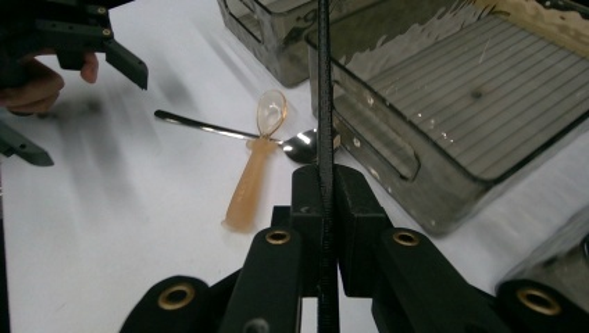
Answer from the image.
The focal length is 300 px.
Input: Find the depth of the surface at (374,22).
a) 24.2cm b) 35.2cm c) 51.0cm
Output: a
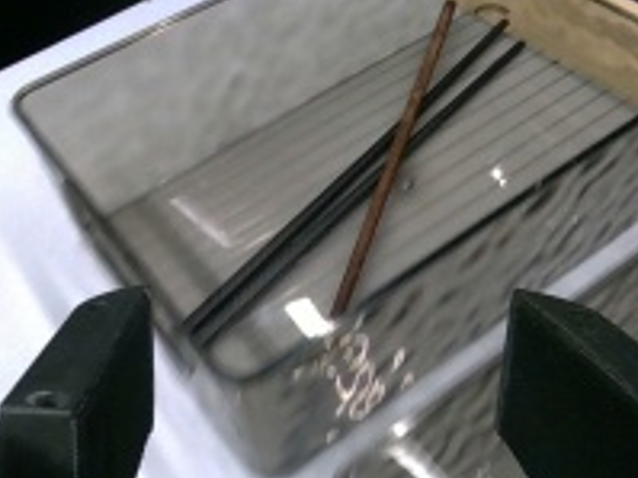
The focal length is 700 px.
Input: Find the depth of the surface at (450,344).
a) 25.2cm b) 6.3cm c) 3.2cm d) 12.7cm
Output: a
